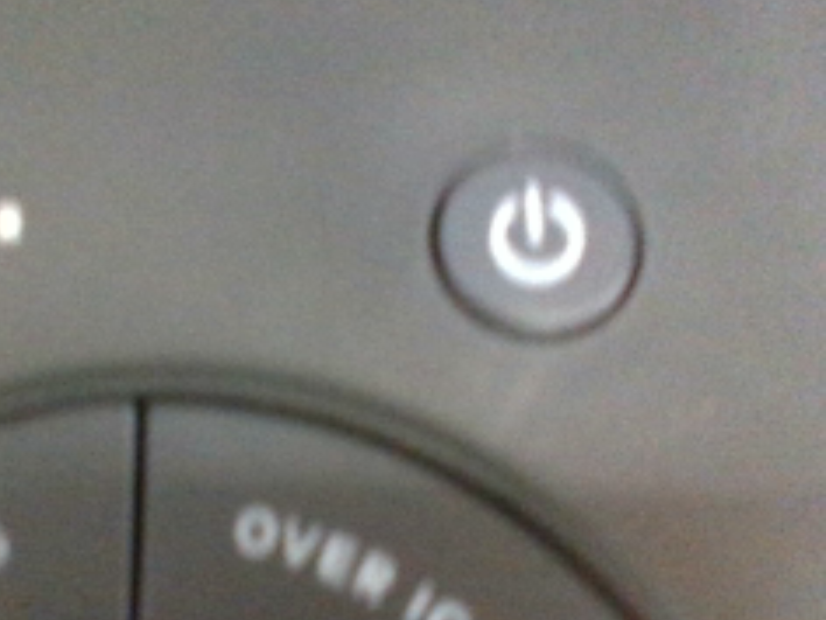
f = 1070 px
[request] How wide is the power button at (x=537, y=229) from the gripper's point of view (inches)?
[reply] 0.5
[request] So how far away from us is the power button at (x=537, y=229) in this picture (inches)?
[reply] 2.6
